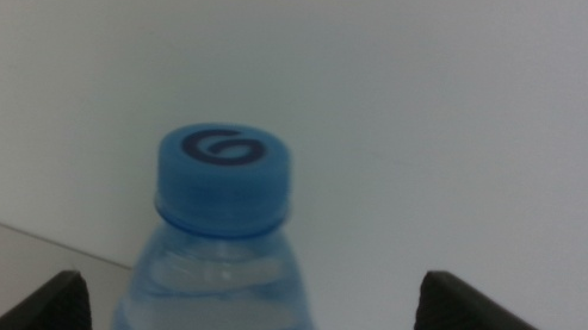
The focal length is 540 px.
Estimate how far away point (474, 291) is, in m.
0.10
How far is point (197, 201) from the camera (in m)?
0.29
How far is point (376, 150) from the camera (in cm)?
24.5
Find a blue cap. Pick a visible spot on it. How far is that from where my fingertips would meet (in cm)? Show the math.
Where the fingertips would meet: pixel (253, 311), depth ≈ 11.9 cm
Blue cap: pixel (222, 173), depth ≈ 27.3 cm
Ahead = object depth − fingertip depth = 27.3 − 11.9 = 15.4 cm
Right of the fingertips ≈ -0.6 cm
Down from the fingertips ≈ -2.8 cm
Straight-line distance = √(ahead² + right² + down²) = √(15.4² + (-0.6)² + (-2.8)²) = 15.7 cm
